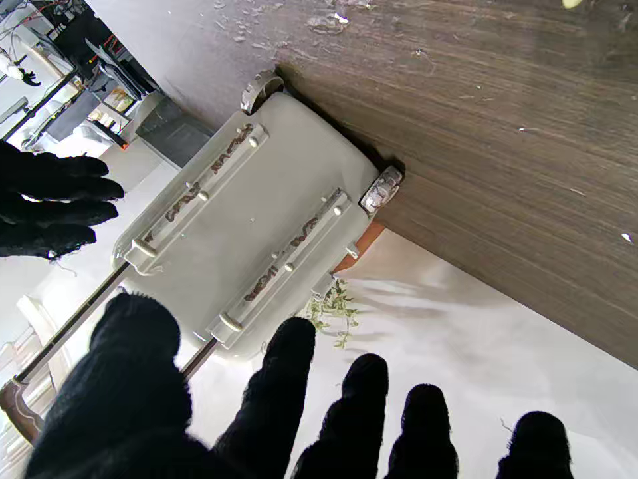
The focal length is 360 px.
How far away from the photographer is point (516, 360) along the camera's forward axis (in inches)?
15.25

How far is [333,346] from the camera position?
0.483 m

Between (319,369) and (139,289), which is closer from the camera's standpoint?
(139,289)

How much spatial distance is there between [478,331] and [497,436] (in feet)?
0.363

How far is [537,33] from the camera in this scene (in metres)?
0.178

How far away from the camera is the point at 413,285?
1.564ft

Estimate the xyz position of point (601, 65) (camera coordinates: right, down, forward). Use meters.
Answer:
(0.130, -0.080, 0.166)

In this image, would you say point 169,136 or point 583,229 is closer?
point 583,229

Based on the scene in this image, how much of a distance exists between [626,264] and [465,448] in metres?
0.244

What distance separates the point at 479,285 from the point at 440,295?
0.049 meters

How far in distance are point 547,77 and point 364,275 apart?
0.358 meters

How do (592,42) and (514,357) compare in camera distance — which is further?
(514,357)

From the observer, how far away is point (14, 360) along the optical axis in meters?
0.789

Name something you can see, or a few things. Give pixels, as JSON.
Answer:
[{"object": "suitcase", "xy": [248, 219]}]

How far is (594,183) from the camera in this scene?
8.50 inches

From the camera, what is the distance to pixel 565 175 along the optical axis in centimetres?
22.7

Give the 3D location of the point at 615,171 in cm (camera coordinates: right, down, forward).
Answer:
(16.7, -3.8, 20.0)

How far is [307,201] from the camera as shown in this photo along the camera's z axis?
1.131 ft
